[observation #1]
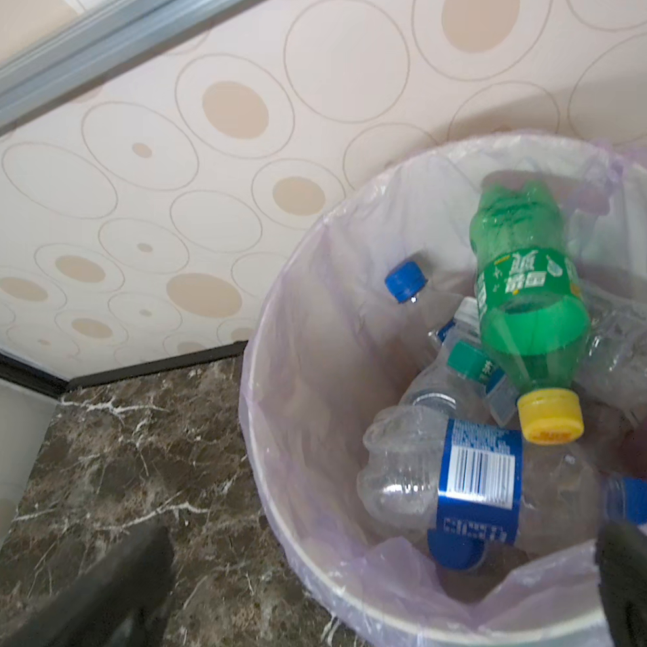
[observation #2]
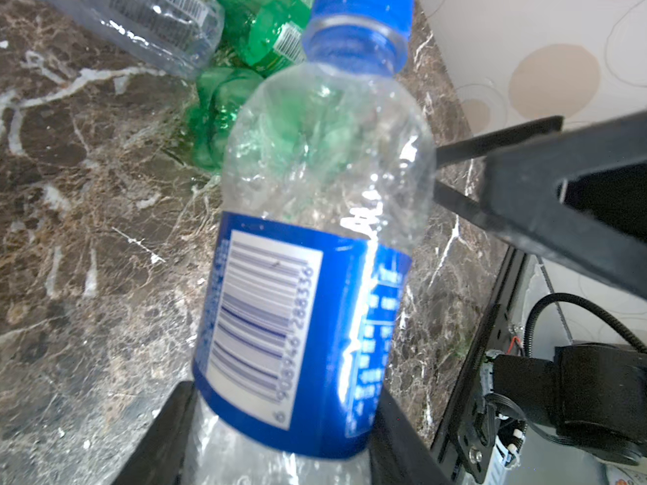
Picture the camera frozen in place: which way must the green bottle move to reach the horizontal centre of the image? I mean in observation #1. Left
